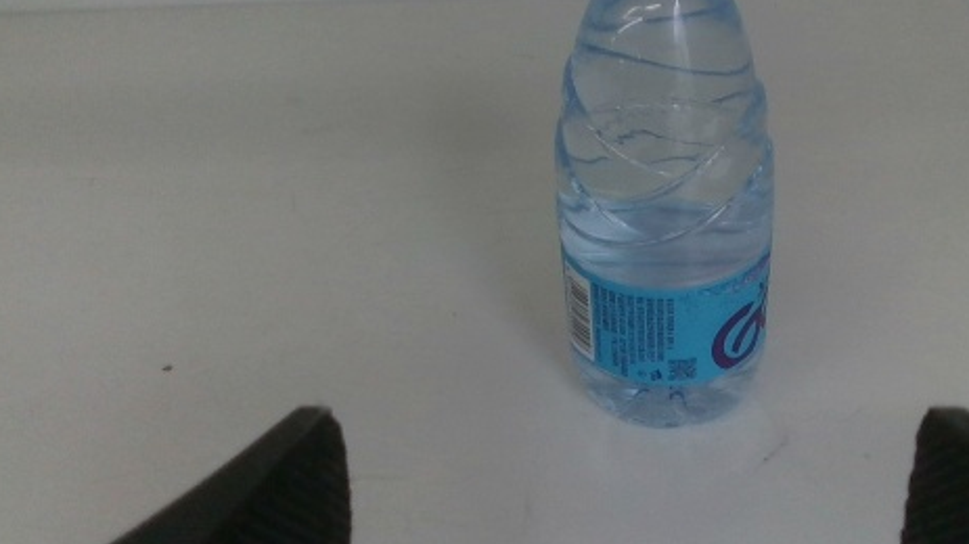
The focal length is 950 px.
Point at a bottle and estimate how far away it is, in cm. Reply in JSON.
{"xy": [666, 162], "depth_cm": 25.0}
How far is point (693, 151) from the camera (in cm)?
24.8
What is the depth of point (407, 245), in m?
0.393
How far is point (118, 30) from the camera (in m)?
0.588
